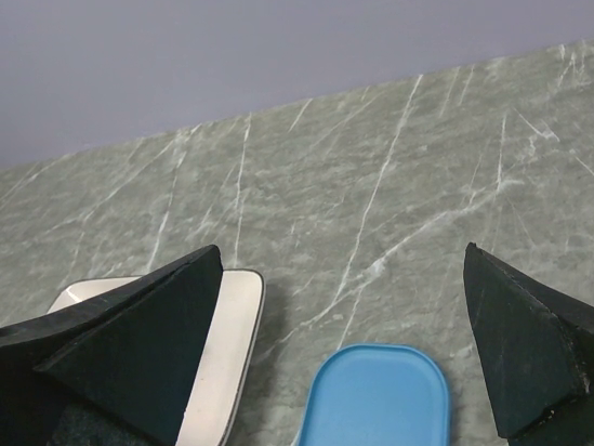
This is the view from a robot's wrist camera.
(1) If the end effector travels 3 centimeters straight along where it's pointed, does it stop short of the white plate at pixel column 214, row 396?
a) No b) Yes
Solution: a
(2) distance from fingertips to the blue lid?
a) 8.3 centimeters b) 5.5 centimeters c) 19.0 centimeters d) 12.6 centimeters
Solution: c
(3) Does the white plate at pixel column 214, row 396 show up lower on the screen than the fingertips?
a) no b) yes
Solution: b
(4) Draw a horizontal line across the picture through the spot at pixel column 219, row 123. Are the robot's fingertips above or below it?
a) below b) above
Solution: a
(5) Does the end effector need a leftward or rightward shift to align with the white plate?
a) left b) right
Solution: a
